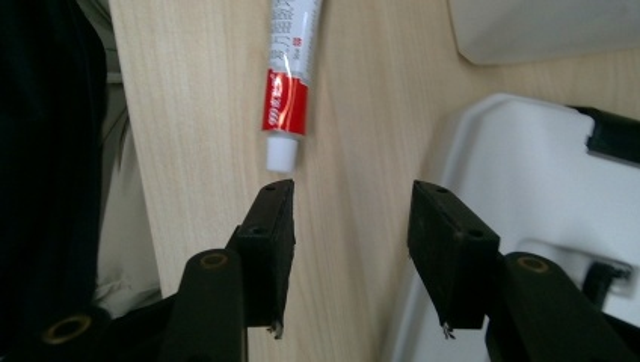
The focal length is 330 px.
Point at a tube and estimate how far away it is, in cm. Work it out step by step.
Pixel: (290, 42)
Edges: (265, 83), (307, 86)
Size in pixels = √((307 − 265)² + (86 − 83)²) = 42 px
Physical size ≈ 2.0 cm
Distance = focal length × physical size / size in pixels = 330 × 2.0 / 42 = 15.7 cm
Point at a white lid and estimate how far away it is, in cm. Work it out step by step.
Pixel: (281, 144)
Edges: (282, 134), (282, 172)
Size in pixels = 172 − 134 = 38 px
Physical size ≈ 1.8 cm
Distance = focal length × physical size / size in pixels = 330 × 1.8 / 38 = 15.6 cm
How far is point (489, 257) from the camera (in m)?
0.069
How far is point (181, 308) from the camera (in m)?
0.056
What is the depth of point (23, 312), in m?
0.243
